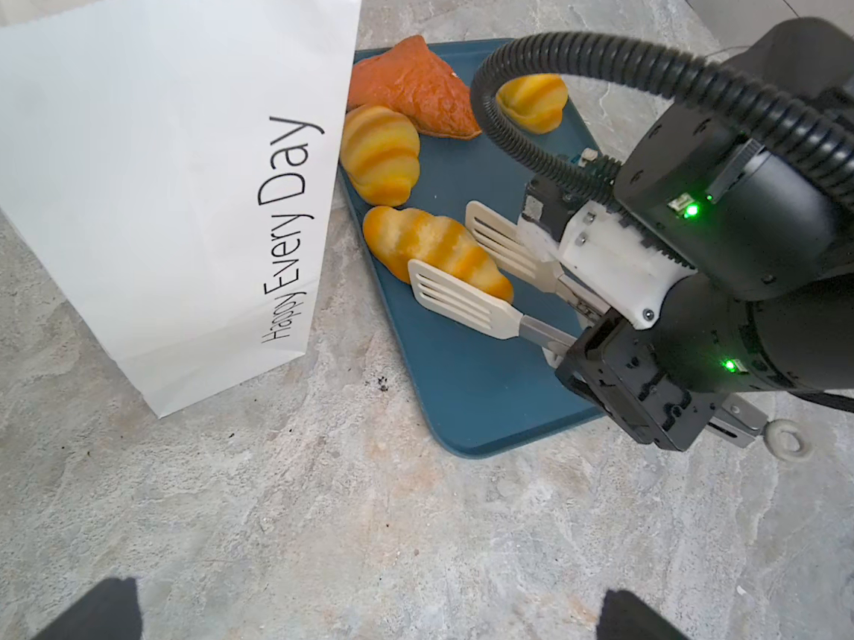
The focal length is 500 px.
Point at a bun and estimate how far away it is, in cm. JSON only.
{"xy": [381, 151], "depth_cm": 41.7}
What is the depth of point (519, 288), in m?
0.433
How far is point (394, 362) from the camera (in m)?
0.392
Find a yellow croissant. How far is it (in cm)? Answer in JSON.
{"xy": [531, 100], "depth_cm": 49.1}
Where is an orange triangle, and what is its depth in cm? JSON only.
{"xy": [410, 89], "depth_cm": 45.0}
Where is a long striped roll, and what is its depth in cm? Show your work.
Location: (434, 248)
Edges: (364, 237), (494, 261)
Apparent span = sqrt((494 - 364)^2 + (261 - 237)^2) = 132 px
Physical span: about 10.5 cm
Distance from the camera = focal length * physical span / apparent span = 500 * 10.5 / 132 = 39.8 cm
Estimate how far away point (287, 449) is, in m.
0.351
